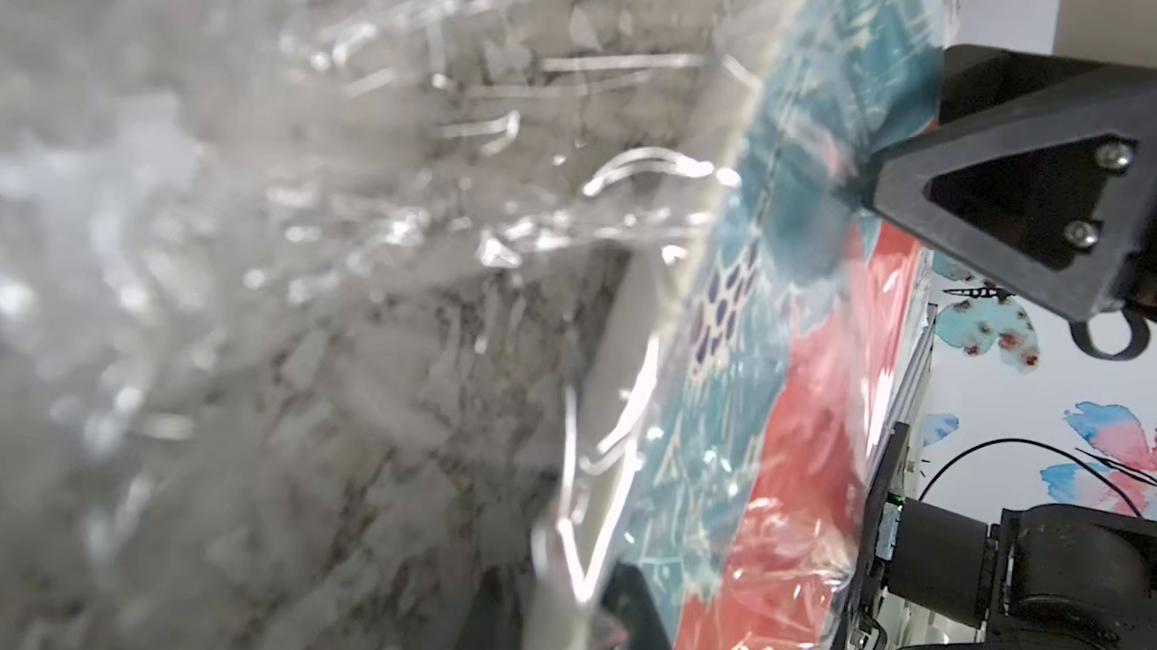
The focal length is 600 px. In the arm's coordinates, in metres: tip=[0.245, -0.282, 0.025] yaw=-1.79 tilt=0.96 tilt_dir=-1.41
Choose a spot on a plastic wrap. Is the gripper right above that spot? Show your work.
Plastic wrap: at (529, 12)
Where the gripper would land: (499, 564)
Error right in the picture ≈ 0.006 m
Error up in the picture ≈ 0.085 m
Picture right, in the arm's axes = (cos(yaw), sin(yaw)) = (cos(-1.79), sin(-1.79)) = (-0.217, -0.976)
Picture up, in the arm's axes = (-sin(yaw), cos(yaw)) = (0.976, -0.217)
Move = error right × picture right + error up × picture up = 0.006 × (-0.217, -0.976) + 0.085 × (0.976, -0.217) = (0.082, -0.024) m
Goal = tip + move = (0.245, -0.282) + (0.082, -0.024) = (0.327, -0.306) m
Length of the move = √(0.082² + (-0.024)²) = 0.085 m
Lined up (within 0.02 m)? 0.085 ≥ 0.02, so no
